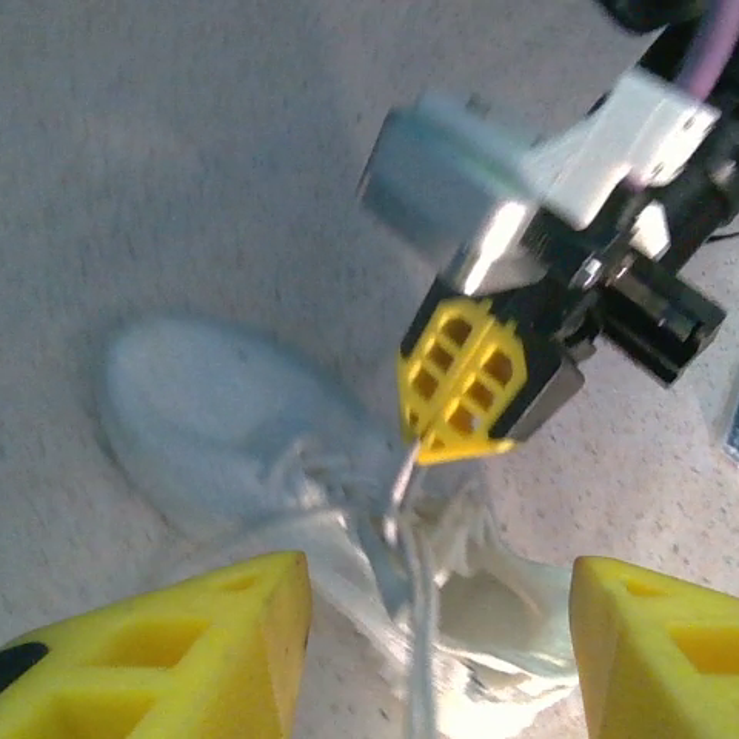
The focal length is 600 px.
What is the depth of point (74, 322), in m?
0.276
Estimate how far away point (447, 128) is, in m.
0.127
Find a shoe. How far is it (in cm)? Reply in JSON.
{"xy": [220, 424], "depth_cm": 25.7}
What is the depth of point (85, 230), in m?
0.295
